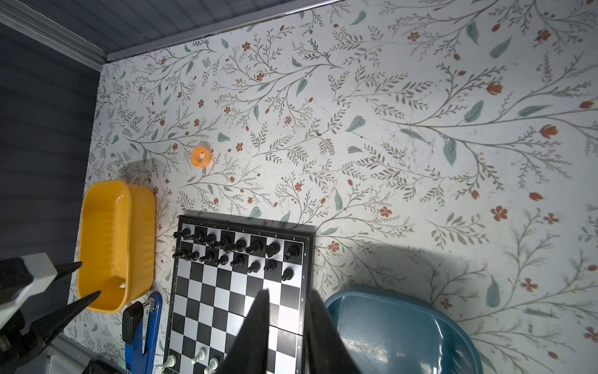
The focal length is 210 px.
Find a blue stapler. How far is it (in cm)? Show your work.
Location: (138, 355)
Edge pixels: (122, 330), (157, 335)
Apparent size = sqrt((157 - 122)^2 + (335 - 330)^2) = 35 px
True size ≈ 6.7 cm
Distance = focal length * true size / apparent size = 210 * 6.7 / 35 = 40.2 cm
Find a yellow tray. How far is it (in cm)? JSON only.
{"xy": [117, 240], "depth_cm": 50.8}
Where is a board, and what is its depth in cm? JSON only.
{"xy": [215, 290], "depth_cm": 37.8}
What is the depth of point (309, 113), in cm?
36.2
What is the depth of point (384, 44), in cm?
32.7
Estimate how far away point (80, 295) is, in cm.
44.1
